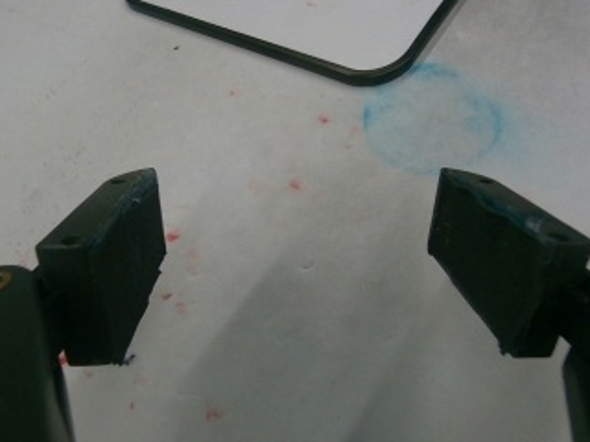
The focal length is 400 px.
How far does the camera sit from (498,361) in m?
0.104

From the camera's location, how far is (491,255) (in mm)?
84

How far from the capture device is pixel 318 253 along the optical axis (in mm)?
125

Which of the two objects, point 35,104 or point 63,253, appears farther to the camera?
point 35,104

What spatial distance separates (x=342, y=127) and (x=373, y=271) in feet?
0.180

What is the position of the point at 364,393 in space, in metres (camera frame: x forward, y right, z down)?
(0.105, 0.018, 0.045)

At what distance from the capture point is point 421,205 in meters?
0.127

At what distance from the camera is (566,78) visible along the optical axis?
139 millimetres

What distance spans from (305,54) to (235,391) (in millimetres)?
125

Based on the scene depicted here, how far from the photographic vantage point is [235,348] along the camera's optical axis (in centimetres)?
11.5

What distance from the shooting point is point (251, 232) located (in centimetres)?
13.2

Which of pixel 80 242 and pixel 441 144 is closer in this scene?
pixel 80 242

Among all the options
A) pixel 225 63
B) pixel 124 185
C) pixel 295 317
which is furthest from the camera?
pixel 225 63

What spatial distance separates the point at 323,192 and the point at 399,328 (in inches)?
1.94

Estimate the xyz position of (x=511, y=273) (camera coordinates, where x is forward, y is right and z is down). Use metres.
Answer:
(0.079, 0.042, 0.010)

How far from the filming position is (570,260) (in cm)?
7.2

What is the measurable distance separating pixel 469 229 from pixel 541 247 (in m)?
0.019

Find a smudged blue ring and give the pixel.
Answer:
[434, 120]
